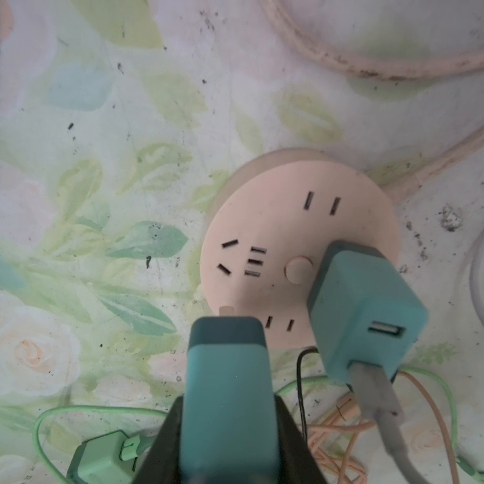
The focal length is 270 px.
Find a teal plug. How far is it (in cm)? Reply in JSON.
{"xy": [366, 309], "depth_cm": 9.2}
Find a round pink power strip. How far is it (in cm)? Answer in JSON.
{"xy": [294, 202], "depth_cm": 12.2}
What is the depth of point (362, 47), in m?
0.122
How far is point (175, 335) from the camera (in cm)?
19.1
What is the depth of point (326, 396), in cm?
22.5
